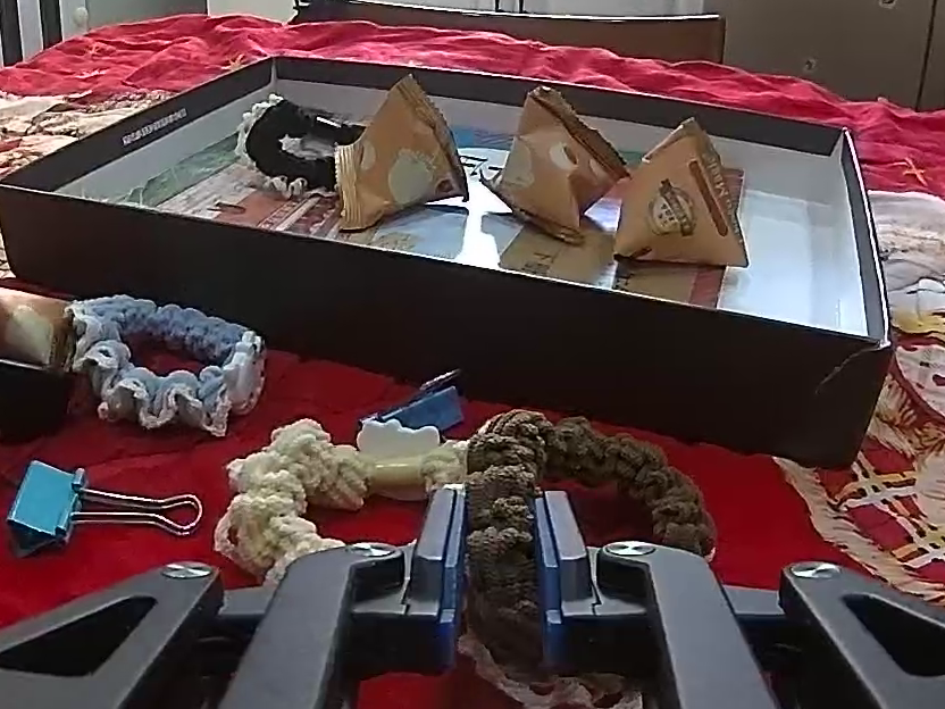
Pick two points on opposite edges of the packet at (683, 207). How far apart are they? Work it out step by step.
Real size ≈ 5.4 cm
Edges: (680, 261), (689, 119)
Size in the image = √((689 − 680)² + (261 − 119)²) = 142 px
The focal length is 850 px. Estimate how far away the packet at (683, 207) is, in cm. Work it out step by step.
Distance from the camera = focal length × real size / size in the image = 850 × 5.4 / 142 = 32.3 cm
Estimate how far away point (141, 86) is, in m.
0.551
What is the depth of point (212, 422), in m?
0.225
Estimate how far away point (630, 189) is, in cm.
31.1
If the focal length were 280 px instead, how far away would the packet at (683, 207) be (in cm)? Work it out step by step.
Distance from the camera = focal length × real size / size in the image = 280 × 5.4 / 142 = 10.6 cm
